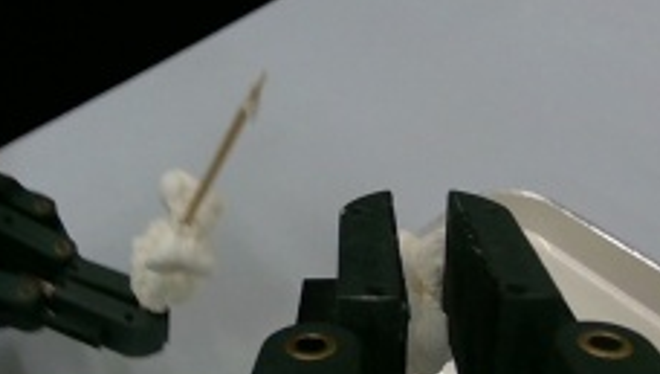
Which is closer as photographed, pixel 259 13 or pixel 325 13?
pixel 325 13

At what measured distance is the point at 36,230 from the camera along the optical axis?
22.0cm

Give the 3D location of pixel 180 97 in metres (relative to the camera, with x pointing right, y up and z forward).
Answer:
(-0.111, 0.068, 0.484)

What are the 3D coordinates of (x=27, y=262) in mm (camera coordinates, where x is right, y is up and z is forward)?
(-103, -26, 221)

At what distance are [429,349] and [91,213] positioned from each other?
0.353m

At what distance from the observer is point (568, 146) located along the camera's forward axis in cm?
31.3

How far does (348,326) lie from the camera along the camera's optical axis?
7.7cm

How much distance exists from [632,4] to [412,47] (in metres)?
0.142

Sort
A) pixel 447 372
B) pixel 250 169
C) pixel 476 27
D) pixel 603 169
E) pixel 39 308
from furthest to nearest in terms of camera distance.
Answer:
pixel 476 27 → pixel 250 169 → pixel 603 169 → pixel 447 372 → pixel 39 308

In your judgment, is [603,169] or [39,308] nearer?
[39,308]

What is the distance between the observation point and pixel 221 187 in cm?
38.2

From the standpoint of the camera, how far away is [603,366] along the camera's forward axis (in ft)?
0.204

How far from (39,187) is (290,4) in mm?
251

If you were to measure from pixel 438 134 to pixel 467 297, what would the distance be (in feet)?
0.892

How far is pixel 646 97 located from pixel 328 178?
0.574 ft

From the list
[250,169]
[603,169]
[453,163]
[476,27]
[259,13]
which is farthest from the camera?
[259,13]

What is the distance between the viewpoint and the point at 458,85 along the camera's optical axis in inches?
15.00

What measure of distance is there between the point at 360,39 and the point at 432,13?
0.183 ft

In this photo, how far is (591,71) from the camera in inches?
13.78

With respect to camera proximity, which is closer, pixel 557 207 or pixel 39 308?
pixel 39 308

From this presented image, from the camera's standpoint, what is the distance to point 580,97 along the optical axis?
337mm

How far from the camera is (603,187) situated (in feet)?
0.936

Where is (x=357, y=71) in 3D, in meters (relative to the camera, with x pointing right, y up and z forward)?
(0.020, 0.079, 0.432)
